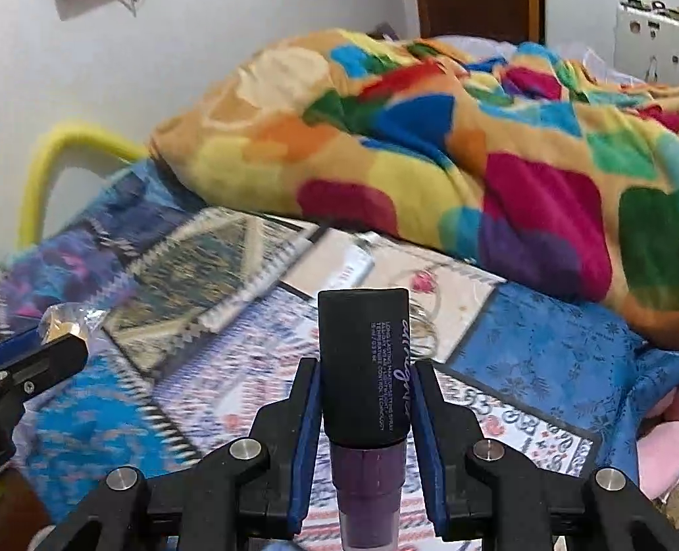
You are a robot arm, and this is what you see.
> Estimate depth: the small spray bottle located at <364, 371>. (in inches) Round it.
4 in
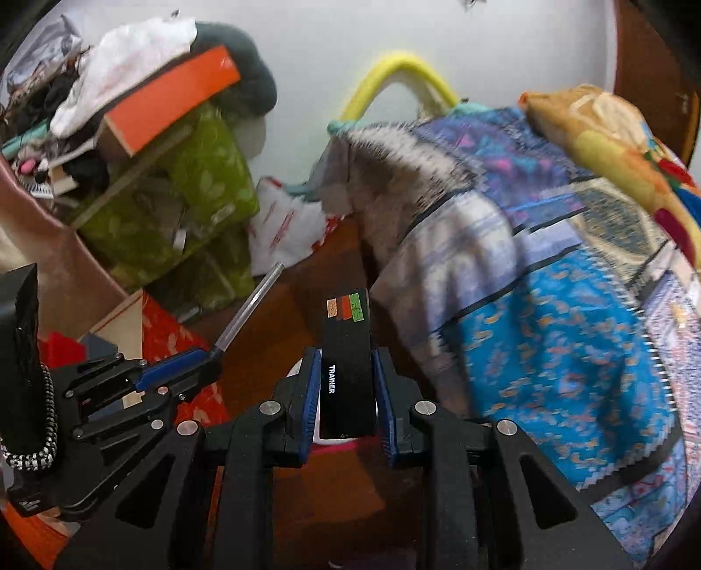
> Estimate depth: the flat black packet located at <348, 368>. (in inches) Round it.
5 in
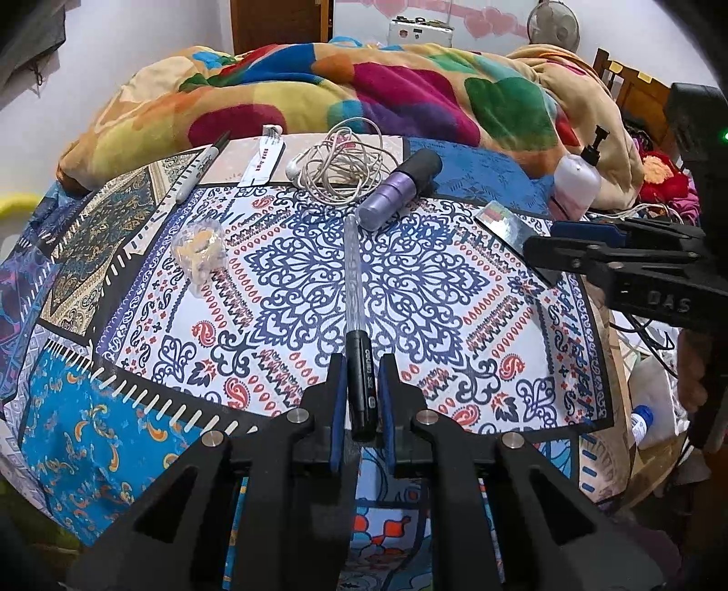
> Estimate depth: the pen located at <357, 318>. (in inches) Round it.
6 in
